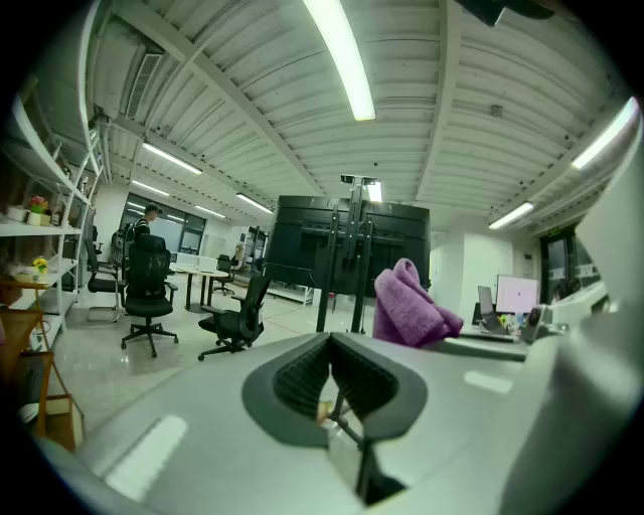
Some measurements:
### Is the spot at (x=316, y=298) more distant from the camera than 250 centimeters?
Yes.

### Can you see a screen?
Yes.

